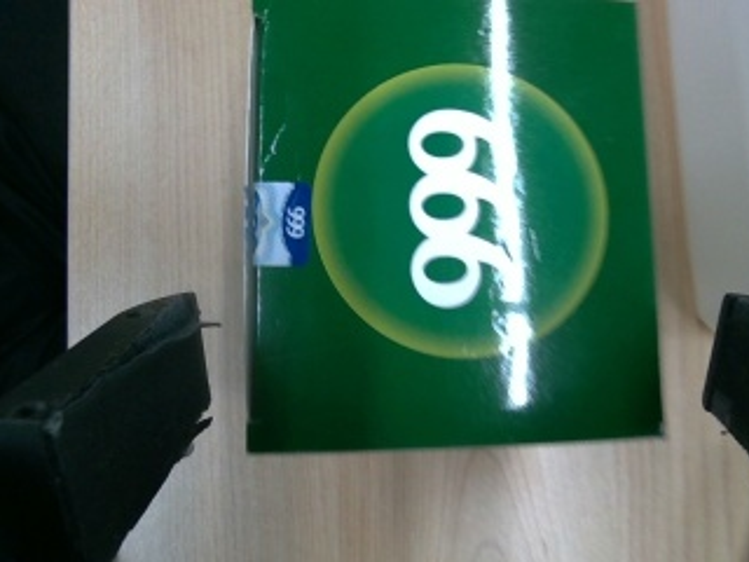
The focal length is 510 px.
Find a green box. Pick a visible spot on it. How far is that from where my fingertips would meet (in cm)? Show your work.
Where the fingertips would meet: at (453, 319), depth ≈ 11.2 cm
Green box: at (450, 228), depth ≈ 9.3 cm
Forward = object depth − fingertip depth = 9.3 − 11.2 = -1.9 cm
Right of the fingertips ≈ -0.2 cm
Down from the fingertips ≈ -1.8 cm
Distance = √(forward² + right² + down²) = √((-1.9)² + (-0.2)² + (-1.8)²) = 2.6 cm
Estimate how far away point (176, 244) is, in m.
0.163
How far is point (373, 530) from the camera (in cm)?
15.9
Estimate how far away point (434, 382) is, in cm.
9.0
